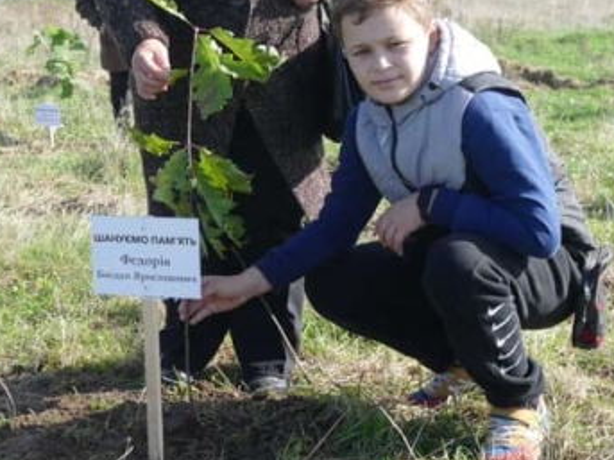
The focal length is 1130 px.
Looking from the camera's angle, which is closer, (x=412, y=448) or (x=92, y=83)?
(x=412, y=448)

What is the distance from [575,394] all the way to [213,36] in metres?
1.39

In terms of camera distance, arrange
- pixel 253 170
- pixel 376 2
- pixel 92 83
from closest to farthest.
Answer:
pixel 376 2 < pixel 253 170 < pixel 92 83

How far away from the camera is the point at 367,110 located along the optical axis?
286 cm

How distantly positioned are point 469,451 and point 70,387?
50.3 inches

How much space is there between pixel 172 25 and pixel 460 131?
0.89 metres

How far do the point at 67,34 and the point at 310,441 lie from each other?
1493 mm

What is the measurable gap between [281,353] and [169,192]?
75 centimetres

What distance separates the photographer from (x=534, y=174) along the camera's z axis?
8.58 ft

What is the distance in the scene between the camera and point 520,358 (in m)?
2.79

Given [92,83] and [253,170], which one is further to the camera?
[92,83]

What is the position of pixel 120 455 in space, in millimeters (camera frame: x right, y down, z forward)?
(-484, 584, 2948)

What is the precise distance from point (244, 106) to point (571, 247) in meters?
0.94

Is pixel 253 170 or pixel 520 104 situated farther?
pixel 253 170

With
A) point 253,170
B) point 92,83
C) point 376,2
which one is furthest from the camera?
point 92,83

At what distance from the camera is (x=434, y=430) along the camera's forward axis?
118 inches

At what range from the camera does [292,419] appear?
3079 millimetres

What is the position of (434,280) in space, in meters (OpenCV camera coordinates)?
(0.29, 0.11, 2.64)

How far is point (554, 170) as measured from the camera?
2.89 metres

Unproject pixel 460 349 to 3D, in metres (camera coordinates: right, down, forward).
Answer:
(0.36, 0.28, 2.73)

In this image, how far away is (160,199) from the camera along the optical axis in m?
2.86

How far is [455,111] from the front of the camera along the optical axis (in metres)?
2.66

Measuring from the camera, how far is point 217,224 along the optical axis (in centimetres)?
295
